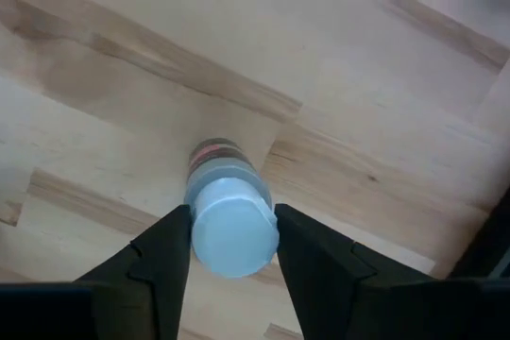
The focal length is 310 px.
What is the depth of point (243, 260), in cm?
9.3
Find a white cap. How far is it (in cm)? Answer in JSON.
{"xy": [235, 232], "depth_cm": 9.1}
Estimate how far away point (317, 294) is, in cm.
7.3
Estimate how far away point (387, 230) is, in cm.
19.7
